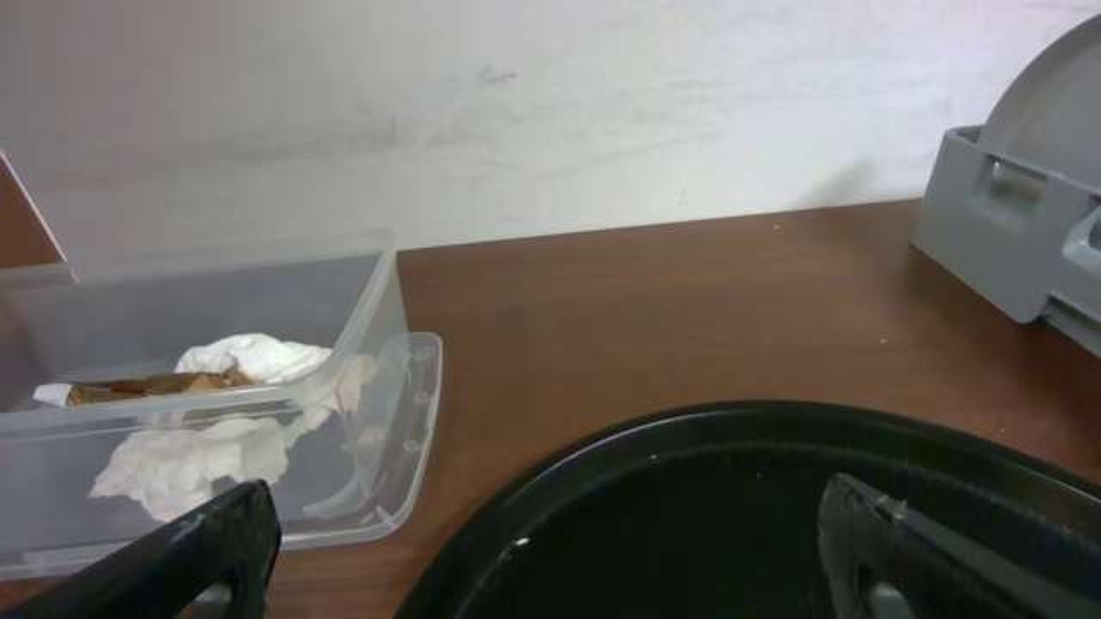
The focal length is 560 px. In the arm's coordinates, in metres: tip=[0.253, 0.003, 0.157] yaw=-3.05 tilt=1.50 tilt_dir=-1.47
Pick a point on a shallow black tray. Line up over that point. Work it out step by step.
Shallow black tray: at (656, 525)
Spot straight below the gripper: below the image
Error right in the image ≈ 0.038 m
Error up in the image ≈ 0.127 m
Image right, in the arm's axes = (cos(yaw), sin(yaw)) = (cos(-3.05), sin(-3.05)) = (-0.996, -0.091)
Image up, in the arm's axes = (-sin(yaw), cos(yaw)) = (0.091, -0.996)
Move = error right * image right + error up * image up = 0.038 * (-0.996, -0.091) + 0.127 * (0.091, -0.996) = (-0.026, -0.130) m
Goal = tip + move = (0.253, 0.003) + (-0.026, -0.130) = (0.227, -0.127) m
Length of the move = sqrt((-0.026)^2 + (-0.130)^2) = 0.133 m
Lined up before the move (within 0.02 m)? 0.133 >= 0.02, so no
